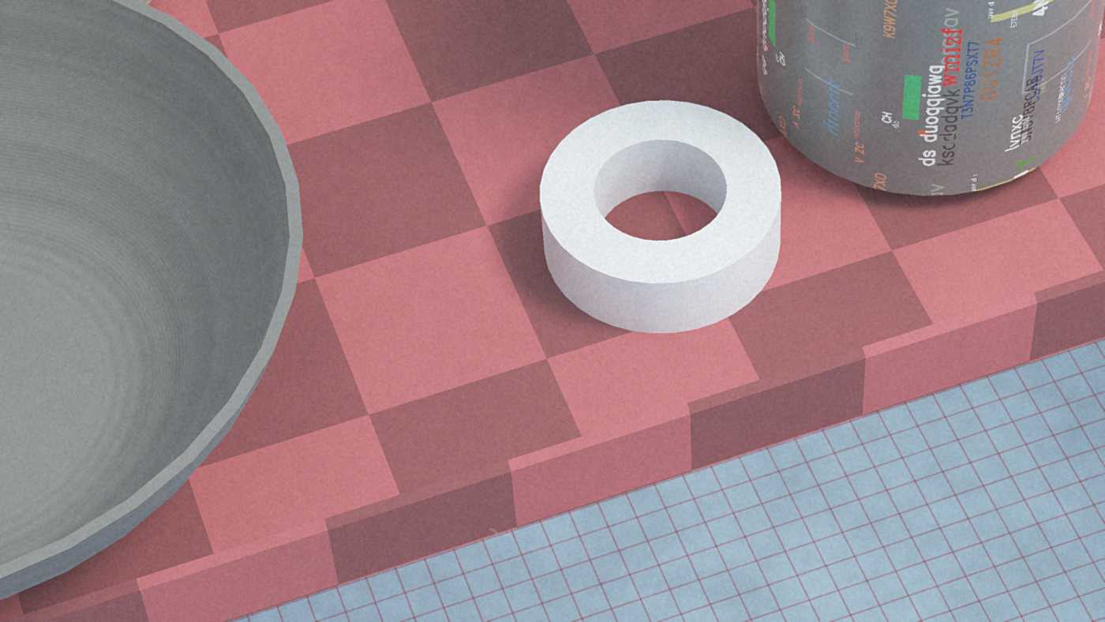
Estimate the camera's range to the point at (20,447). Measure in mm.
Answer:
Somewhere near 667 millimeters.
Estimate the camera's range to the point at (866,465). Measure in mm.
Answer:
Somewhere near 1807 millimeters.
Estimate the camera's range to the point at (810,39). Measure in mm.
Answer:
Somewhere near 674 millimeters.
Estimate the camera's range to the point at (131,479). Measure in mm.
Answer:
Somewhere near 649 millimeters.
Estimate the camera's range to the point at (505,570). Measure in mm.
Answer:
Somewhere near 1772 millimeters.
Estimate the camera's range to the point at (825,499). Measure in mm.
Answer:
Somewhere near 1793 millimeters.
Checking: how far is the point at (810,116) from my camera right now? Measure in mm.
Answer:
The point at (810,116) sits about 695 millimeters away.
